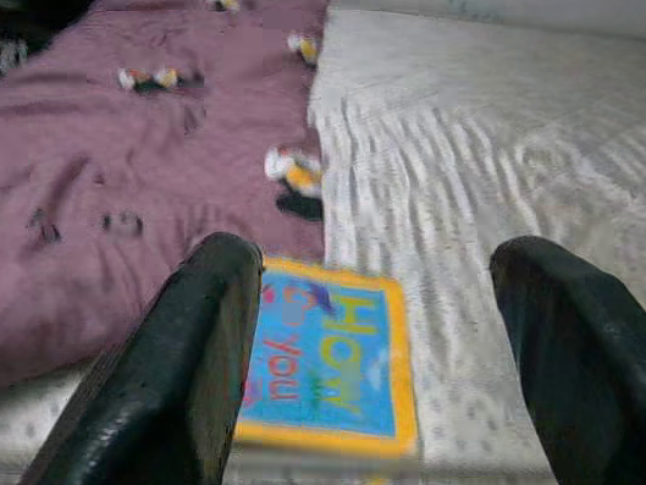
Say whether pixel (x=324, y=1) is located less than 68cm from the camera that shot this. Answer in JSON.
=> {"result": false}
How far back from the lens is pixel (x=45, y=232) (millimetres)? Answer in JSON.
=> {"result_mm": 383}
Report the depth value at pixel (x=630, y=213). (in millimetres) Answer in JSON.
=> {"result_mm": 599}
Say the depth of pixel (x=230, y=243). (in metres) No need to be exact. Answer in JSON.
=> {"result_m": 0.09}
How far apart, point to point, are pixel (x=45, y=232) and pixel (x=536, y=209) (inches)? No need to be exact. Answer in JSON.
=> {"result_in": 20}
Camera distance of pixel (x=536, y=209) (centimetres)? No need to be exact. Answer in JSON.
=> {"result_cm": 59}
